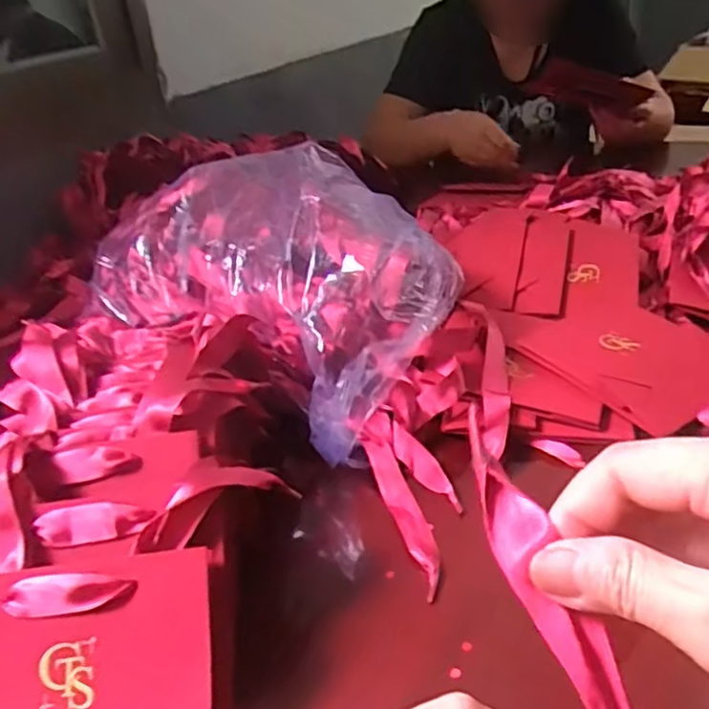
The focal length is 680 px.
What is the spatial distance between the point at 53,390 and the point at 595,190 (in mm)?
672

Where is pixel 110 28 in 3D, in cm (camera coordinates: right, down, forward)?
(-35.0, -46.8, 97.3)

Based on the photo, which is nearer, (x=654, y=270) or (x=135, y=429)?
(x=135, y=429)

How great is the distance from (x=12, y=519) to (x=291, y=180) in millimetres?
342

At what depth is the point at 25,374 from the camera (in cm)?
46.8

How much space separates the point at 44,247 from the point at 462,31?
831mm

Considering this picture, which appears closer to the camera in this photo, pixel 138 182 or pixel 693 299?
pixel 693 299

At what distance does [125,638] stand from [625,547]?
0.824 feet

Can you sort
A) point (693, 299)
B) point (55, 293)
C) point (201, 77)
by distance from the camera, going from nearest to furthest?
point (693, 299) < point (55, 293) < point (201, 77)

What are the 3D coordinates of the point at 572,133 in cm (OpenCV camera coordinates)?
(41.0, -41.5, 127.1)

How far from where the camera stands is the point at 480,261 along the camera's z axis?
0.72 meters

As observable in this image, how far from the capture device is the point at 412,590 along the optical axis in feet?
1.32

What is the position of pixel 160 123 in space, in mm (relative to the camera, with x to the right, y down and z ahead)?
(-311, -369, 1084)

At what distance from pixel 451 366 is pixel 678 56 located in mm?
2313

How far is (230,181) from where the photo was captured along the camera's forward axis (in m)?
0.68

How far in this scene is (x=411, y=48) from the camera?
127.6 centimetres

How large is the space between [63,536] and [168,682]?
10.4 cm

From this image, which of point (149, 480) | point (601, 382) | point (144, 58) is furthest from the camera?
point (144, 58)

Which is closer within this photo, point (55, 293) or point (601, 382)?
point (601, 382)

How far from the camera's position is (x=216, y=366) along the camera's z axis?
48.0 cm

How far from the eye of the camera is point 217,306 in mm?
557

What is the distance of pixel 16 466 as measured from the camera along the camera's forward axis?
0.39 meters

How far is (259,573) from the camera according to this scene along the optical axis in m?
0.45
